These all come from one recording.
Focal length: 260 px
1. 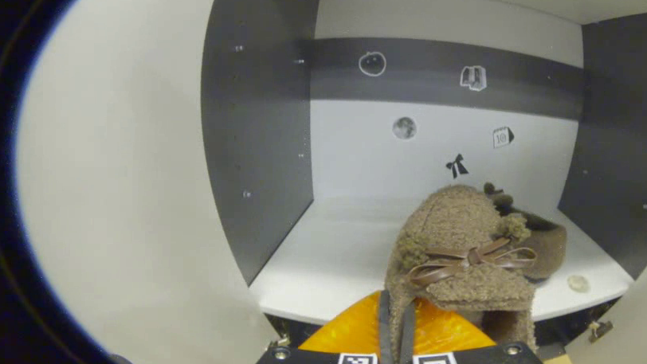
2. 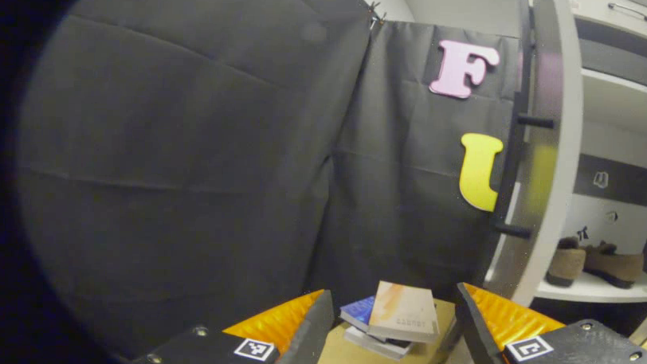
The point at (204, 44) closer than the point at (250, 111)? yes
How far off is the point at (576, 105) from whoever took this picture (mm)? 96
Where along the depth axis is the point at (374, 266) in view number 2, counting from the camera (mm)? 968
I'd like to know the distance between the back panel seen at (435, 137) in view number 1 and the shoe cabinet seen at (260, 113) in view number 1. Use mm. 278
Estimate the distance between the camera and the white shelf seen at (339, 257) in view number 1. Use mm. 323
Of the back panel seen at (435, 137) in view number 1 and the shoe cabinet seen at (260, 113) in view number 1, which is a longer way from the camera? back panel
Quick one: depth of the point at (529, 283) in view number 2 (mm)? 118
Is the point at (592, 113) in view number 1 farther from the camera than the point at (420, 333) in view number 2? no
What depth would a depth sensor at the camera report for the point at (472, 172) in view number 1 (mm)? 389
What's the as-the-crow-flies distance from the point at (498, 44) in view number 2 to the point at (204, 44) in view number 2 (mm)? 1127
